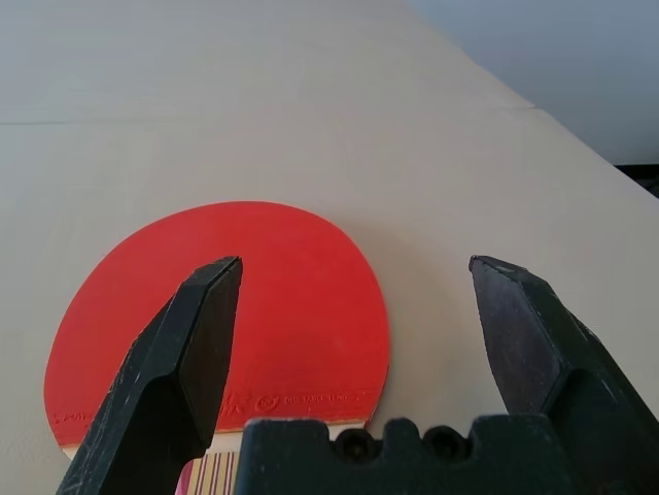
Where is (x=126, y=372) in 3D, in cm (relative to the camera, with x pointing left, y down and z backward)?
(3.6, 2.3, -7.4)

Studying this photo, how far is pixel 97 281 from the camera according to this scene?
0.20m

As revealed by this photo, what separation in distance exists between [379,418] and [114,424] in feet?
0.40

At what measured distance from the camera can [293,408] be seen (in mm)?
154

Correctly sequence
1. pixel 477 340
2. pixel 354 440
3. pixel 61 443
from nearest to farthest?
1. pixel 354 440
2. pixel 61 443
3. pixel 477 340

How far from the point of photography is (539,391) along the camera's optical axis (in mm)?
83

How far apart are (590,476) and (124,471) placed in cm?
8.0

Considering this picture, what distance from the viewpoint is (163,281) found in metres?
0.20

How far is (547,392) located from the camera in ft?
0.26

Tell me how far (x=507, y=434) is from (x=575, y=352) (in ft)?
0.09

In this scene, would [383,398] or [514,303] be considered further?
[383,398]

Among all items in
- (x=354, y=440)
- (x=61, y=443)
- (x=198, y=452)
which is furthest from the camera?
(x=61, y=443)

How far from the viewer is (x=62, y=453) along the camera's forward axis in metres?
0.15

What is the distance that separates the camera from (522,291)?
0.10 meters

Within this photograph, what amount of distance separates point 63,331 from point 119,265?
1.68 inches

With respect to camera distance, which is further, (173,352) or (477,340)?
(477,340)

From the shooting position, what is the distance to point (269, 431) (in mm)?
63

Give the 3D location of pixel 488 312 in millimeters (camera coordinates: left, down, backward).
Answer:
(-46, 18, -113)

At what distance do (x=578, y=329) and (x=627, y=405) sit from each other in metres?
0.02

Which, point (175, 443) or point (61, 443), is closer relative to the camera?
point (175, 443)

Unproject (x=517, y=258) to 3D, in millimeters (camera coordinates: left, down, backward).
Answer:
(-115, 6, -241)

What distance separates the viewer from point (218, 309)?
0.10 metres

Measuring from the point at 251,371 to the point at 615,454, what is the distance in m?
0.13
